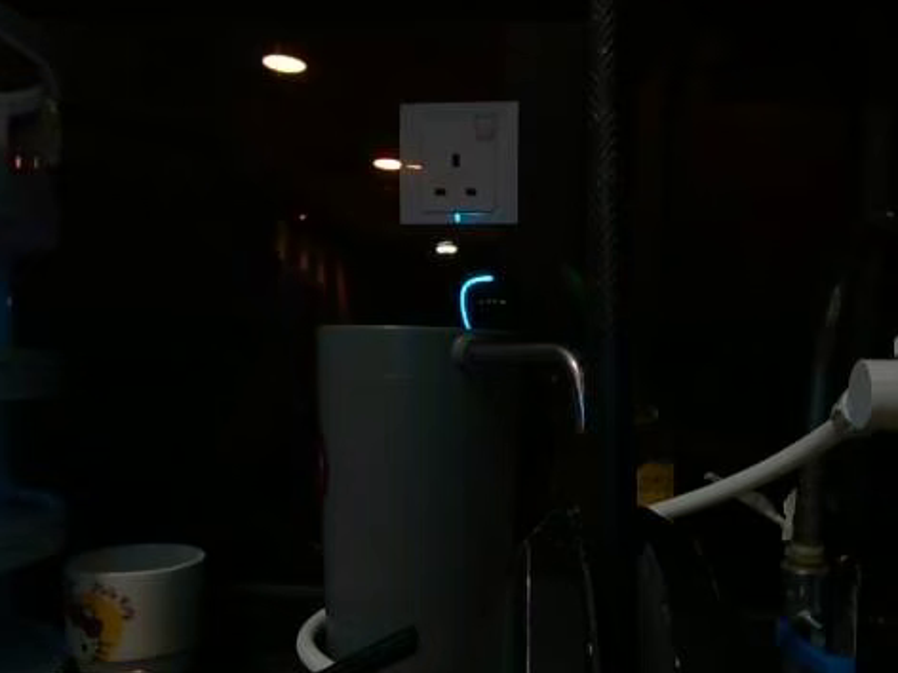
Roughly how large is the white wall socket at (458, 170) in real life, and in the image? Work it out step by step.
Physical span ≈ 7.8 cm
Edge pixels: (458, 103), (458, 223)
Apparent span = 223 - 103 = 120 px
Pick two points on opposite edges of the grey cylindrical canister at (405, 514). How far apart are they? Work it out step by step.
Physical span ≈ 10.9 cm
Edge pixels: (324, 514), (512, 514)
Apparent span = 512 - 324 = 188 px
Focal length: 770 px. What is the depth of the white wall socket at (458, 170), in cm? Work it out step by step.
Depth = focal length * physical span / apparent span = 770 * 7.8 / 120 = 50.0 cm
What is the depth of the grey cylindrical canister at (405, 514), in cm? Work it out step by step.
Depth = focal length * physical span / apparent span = 770 * 10.9 / 188 = 44.6 cm
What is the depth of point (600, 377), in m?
0.086
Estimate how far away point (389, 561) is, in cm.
42.4
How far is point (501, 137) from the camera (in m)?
0.506
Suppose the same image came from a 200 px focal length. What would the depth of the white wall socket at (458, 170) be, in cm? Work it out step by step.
Depth = focal length * physical span / apparent span = 200 * 7.8 / 120 = 13.0 cm
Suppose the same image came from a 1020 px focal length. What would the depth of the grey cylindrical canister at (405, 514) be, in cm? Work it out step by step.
Depth = focal length * physical span / apparent span = 1020 * 10.9 / 188 = 59.1 cm
